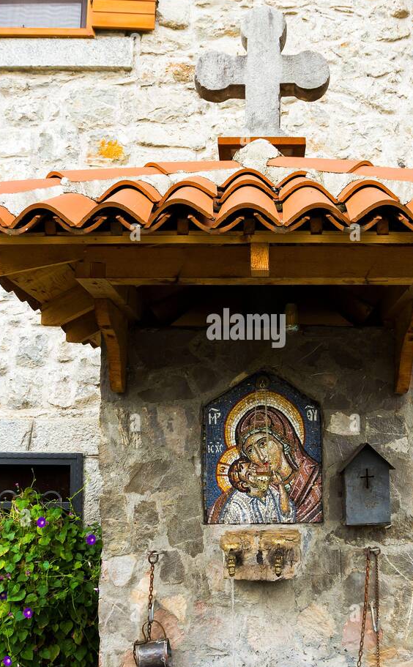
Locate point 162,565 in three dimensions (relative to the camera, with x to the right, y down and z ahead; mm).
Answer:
(-200, 1052, 3049)

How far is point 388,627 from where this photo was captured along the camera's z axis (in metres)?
2.95

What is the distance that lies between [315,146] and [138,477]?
2.63 meters

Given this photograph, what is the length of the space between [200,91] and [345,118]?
5.83 feet

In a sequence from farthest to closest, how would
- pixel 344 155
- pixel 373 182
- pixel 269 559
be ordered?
pixel 344 155, pixel 269 559, pixel 373 182

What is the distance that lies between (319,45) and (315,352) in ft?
8.62

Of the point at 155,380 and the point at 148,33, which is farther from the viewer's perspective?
the point at 148,33

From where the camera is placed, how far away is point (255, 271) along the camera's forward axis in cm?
214

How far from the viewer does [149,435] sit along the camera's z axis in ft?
10.2

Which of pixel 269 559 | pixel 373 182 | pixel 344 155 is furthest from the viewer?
pixel 344 155

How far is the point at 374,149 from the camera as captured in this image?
15.0 ft

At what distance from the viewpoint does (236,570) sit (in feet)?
9.76

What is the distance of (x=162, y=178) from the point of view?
7.52 ft

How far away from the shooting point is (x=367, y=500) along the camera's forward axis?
2959mm

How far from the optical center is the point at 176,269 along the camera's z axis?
244 centimetres

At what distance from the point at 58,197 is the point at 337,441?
5.57 ft

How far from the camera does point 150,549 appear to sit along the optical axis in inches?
121

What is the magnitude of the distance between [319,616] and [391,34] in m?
3.85

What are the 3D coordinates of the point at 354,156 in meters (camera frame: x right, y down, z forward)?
(1.00, -1.19, 4.57)

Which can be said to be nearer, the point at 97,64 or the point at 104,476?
the point at 104,476

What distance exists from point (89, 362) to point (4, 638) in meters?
1.65

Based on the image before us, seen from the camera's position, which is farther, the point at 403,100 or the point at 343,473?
the point at 403,100

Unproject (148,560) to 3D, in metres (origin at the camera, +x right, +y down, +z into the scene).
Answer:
(-0.26, 1.03, 3.05)
